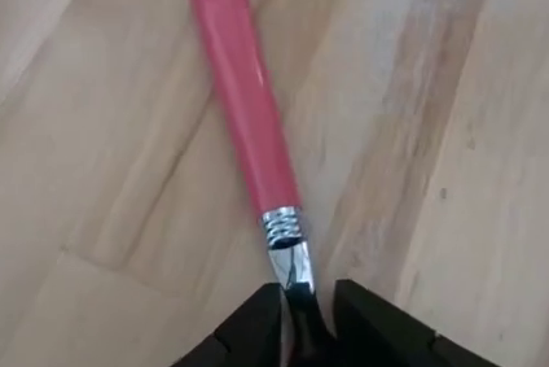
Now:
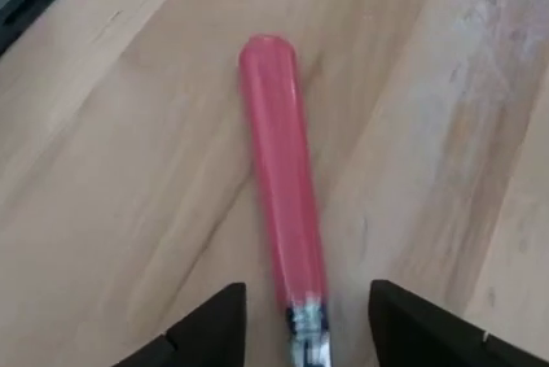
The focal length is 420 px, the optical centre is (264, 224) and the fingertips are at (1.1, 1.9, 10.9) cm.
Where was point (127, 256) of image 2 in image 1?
[98, 187]
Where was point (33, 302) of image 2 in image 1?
[8, 246]
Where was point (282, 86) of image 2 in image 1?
[237, 21]
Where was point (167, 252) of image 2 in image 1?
[138, 177]
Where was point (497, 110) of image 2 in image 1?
[445, 20]
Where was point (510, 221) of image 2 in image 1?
[460, 121]
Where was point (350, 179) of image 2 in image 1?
[306, 95]
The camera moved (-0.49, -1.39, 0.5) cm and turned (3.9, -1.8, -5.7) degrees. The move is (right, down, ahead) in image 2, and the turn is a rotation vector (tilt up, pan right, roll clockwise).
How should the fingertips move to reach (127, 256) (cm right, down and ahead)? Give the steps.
Match in image 1: (98, 187)
Lens distortion: small
With the camera's turn undone = (98, 187) rotated by (-3.9, 1.8, 5.7) degrees = (117, 201)
Shift in y = 201 − 256 = -55 px
Pixels from centre = 201 − 224 = -23 px
Depth = (focal length × move down − pixels from centre × move ahead) ÷ shift = (420 × (-1.39) − (-23) × 0.5) ÷ (-55) = (-583.8 − (-11.5)) ÷ (-55) = -572.3 ÷ (-55) = 10.4 cm
Right of the camera = (x − centre x) × depth ÷ focal length = (127 − 264) × 10.4 ÷ 420 = -3.4 cm
Down from the camera = (y − centre y) × depth ÷ focal length = (256 − 224) × 10.4 ÷ 420 = 0.8 cm
From the fingertips = (right, down, depth) − fingertips = (-3.4, 0.8, 10.4) − (1.1, 1.9, 10.9) = (-4.5, -1.1, -0.5) cm
If I closed now, would that point be between the fingertips? maybe
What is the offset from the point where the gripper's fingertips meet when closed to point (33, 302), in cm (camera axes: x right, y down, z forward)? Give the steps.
Match in image 1: (8, 246)
Lens distortion: small
With the camera's turn undone = (8, 246) rotated by (-3.9, 1.8, 5.7) degrees = (23, 250)
Shift in y = 250 − 302 = -52 px
Pixels from centre = 250 − 224 = 26 px
Depth = (focal length × move down − pixels from centre × move ahead) ÷ shift = (420 × (-1.39) − 26 × 0.5) ÷ (-52) = (-583.8 − 13) ÷ (-52) = -596.8 ÷ (-52) = 11.5 cm
Right of the camera = (x − centre x) × depth ÷ focal length = (33 − 264) × 11.5 ÷ 420 = -6.3 cm
Down from the camera = (y − centre y) × depth ÷ focal length = (302 − 224) × 11.5 ÷ 420 = 2.1 cm
From the fingertips = (right, down, depth) − fingertips = (-6.3, 2.1, 11.5) − (1.1, 1.9, 10.9) = (-7.4, 0.2, 0.6) cm
If I closed now, would that point be between the fingertips? no
